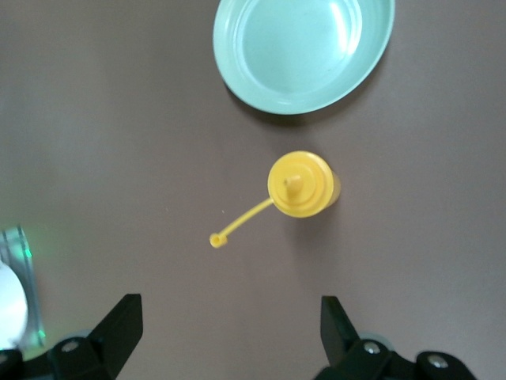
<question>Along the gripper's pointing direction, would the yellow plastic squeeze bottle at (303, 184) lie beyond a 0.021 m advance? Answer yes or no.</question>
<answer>Yes.</answer>
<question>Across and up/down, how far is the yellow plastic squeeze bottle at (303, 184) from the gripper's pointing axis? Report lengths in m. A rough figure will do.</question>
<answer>0.04 to the right, 0.06 up</answer>
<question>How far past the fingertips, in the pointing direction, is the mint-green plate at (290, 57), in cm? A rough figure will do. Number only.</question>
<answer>22</answer>
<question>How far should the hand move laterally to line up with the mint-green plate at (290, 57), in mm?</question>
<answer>55 to the right</answer>
